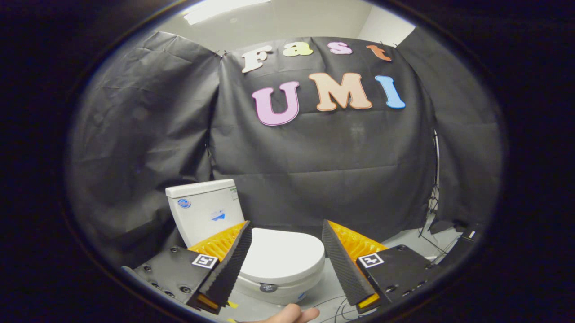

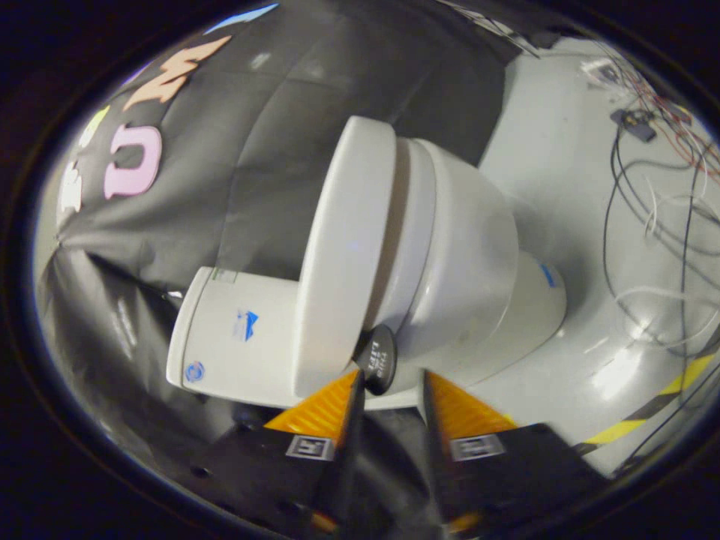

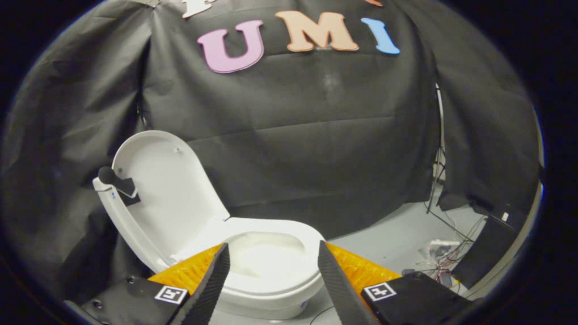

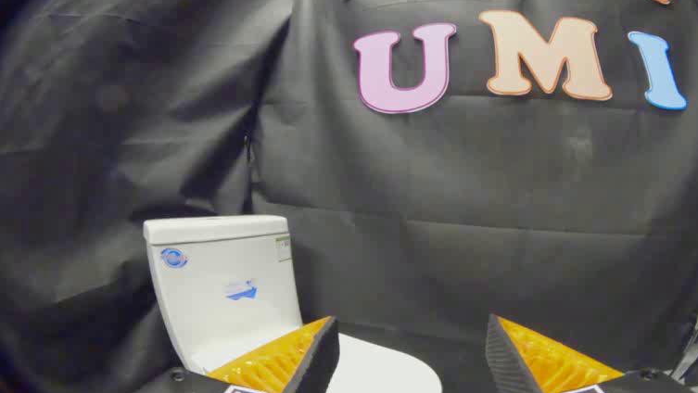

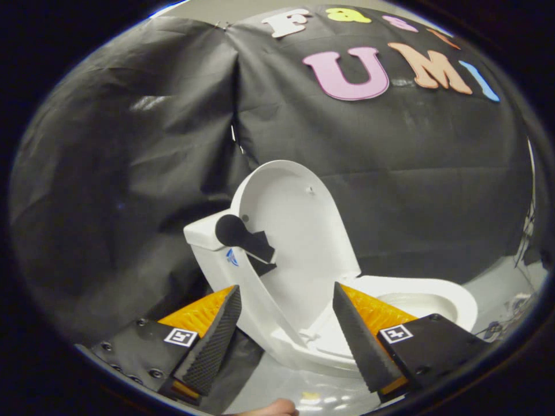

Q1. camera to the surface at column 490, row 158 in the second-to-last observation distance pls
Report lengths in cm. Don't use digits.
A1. Sixty-five centimetres

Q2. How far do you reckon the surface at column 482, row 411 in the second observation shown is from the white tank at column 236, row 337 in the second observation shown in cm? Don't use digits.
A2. Forty-seven centimetres

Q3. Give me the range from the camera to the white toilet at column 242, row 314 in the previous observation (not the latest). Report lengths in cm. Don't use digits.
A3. Fifty-nine centimetres

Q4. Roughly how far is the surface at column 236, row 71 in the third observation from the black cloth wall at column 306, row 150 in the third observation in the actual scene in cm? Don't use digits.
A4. Forty-nine centimetres

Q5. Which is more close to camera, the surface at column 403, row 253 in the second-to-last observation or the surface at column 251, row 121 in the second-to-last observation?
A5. The surface at column 403, row 253 in the second-to-last observation

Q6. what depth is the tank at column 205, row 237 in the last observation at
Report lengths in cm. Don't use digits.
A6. Twenty-nine centimetres

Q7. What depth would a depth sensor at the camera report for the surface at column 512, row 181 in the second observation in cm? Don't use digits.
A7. Forty-six centimetres

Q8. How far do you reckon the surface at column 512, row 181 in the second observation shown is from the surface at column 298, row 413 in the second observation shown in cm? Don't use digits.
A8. Sixty-one centimetres

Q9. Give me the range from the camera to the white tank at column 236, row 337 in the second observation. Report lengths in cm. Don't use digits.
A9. Forty-three centimetres

